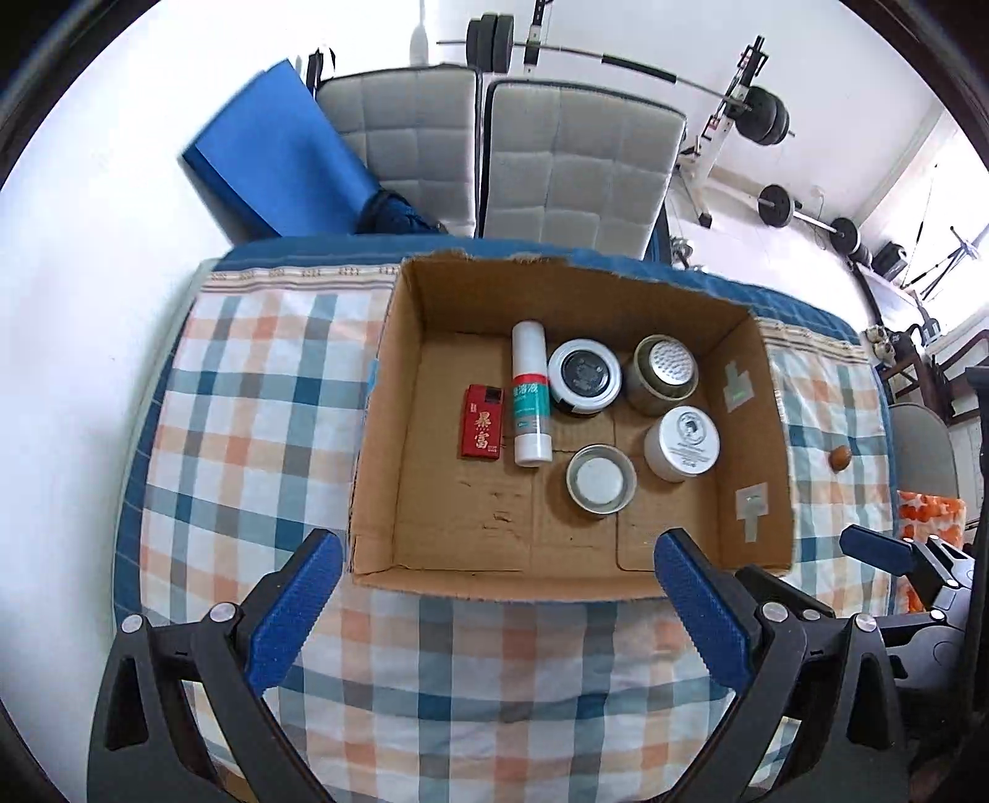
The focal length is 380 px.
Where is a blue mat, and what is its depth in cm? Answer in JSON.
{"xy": [279, 155], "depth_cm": 47.3}
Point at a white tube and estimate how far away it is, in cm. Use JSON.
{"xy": [530, 396], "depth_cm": 33.3}
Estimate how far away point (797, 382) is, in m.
0.392
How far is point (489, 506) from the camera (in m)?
0.326
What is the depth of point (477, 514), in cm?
32.3
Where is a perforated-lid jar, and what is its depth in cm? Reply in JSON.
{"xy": [665, 365], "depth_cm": 32.2}
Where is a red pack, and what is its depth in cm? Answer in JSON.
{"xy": [481, 422], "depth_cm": 34.2}
